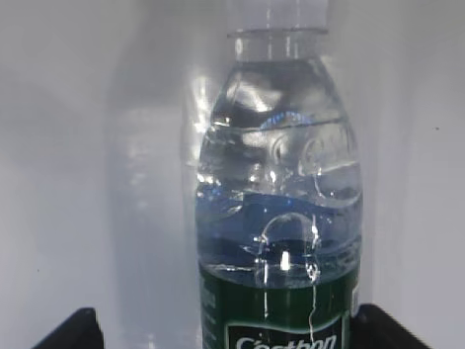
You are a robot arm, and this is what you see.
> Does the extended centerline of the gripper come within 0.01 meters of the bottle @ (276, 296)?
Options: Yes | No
No
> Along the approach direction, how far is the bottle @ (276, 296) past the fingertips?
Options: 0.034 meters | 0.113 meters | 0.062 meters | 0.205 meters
0.034 meters
